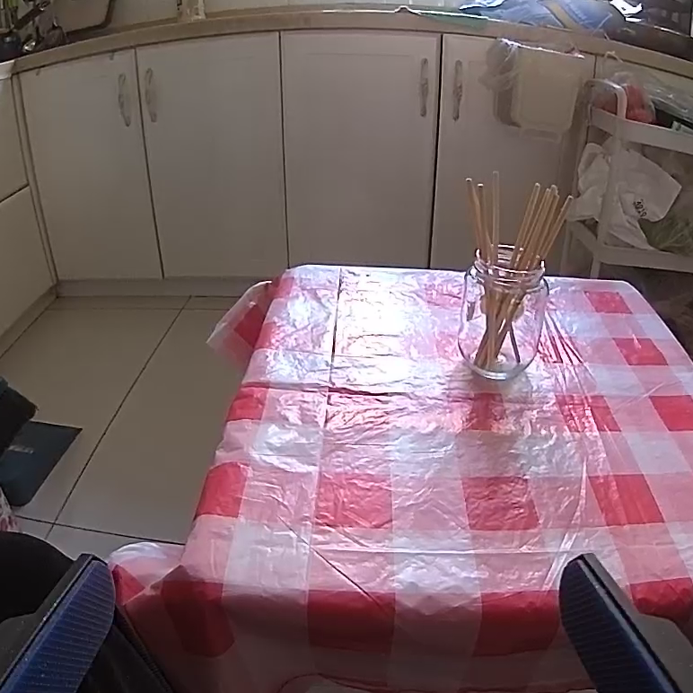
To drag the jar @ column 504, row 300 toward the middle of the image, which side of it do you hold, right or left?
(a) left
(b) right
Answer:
(a) left
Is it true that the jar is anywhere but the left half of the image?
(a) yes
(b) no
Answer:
(a) yes
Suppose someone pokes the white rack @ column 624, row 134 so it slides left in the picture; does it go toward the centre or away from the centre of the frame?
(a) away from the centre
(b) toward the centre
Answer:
(b) toward the centre
